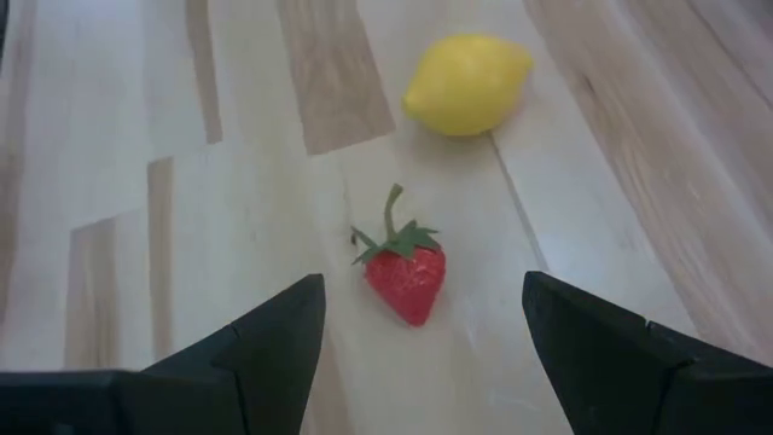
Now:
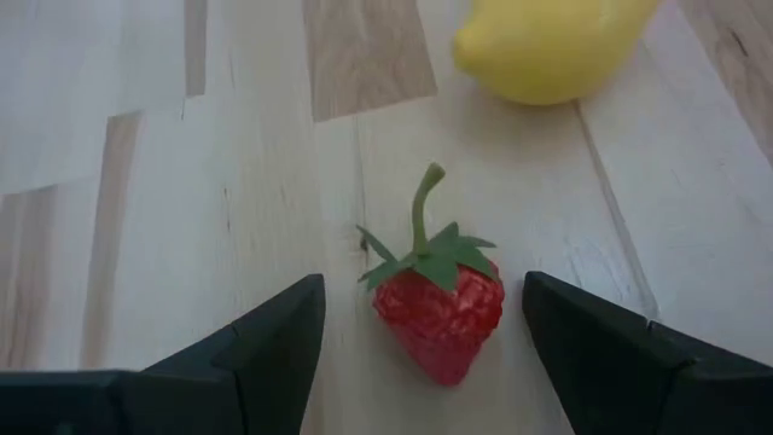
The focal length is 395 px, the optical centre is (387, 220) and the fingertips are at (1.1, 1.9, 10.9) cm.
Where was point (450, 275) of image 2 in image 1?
[411, 251]
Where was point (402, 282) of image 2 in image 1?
[382, 258]
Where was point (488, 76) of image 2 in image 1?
[427, 122]
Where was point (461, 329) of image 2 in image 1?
[420, 282]
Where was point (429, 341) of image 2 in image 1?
[400, 293]
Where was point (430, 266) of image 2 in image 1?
[399, 247]
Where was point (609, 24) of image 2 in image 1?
[497, 86]
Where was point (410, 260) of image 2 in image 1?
[386, 245]
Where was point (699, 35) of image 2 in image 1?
[566, 80]
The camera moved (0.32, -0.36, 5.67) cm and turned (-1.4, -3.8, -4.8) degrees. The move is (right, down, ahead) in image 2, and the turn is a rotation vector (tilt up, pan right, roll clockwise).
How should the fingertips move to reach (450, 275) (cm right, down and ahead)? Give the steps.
Match in image 1: (411, 251)
Lens distortion: small
Without the rotation = (411, 251) rotated by (1.4, 3.8, 4.8) degrees = (435, 244)
Shift in y = 244 - 275 = -31 px
Pixels from centre = 244 - 220 = 24 px
Depth = (focal length · move down - pixels from centre · move ahead) / shift = (395 · (-0.36) - 24 · 5.67) / (-31) = (-142.2 - 136.08) / (-31) = -278.28 / (-31) = 9.0 cm
Right of the camera = (x - centre x) · depth / focal length = (450 - 387) · 9.0 / 395 = 1.4 cm
Down from the camera = (y - centre y) · depth / focal length = (275 - 220) · 9.0 / 395 = 1.3 cm
Offset = (right, down, depth) - fingertips = (1.4, 1.3, 9.0) - (1.1, 1.9, 10.9) = (0.3, -0.6, -1.9) cm
Would closing now pinch that exact spot? maybe
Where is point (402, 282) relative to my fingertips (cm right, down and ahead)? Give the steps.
Match in image 1: (382, 258)
Lens distortion: small
Without the rotation = (382, 258) rotated by (1.4, 3.8, 4.8) degrees = (405, 249)
Shift in y = 249 - 282 = -33 px
Pixels from centre = 249 - 220 = 29 px
Depth = (focal length · move down - pixels from centre · move ahead) / shift = (395 · (-0.36) - 29 · 5.67) / (-33) = (-142.2 - 164.43) / (-33) = -306.63 / (-33) = 9.3 cm
Right of the camera = (x - centre x) · depth / focal length = (402 - 387) · 9.3 / 395 = 0.4 cm
Down from the camera = (y - centre y) · depth / focal length = (282 - 220) · 9.3 / 395 = 1.5 cm
Offset = (right, down, depth) - fingertips = (0.4, 1.5, 9.3) - (1.1, 1.9, 10.9) = (-0.7, -0.4, -1.6) cm
Would closing now pinch that exact spot? yes
